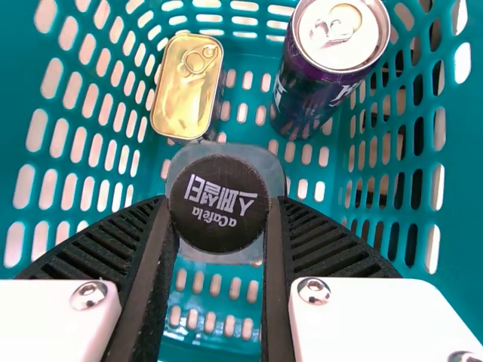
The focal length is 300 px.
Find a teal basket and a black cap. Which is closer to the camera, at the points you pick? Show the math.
Teal basket: pixel (396, 175), depth ≈ 20.0 cm
Black cap: pixel (219, 196), depth ≈ 11.3 cm
Compare the depths: 11.3 < 20.0
Closer to the camera: black cap
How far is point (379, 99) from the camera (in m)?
0.235
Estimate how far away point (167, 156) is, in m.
0.318
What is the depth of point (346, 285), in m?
0.069
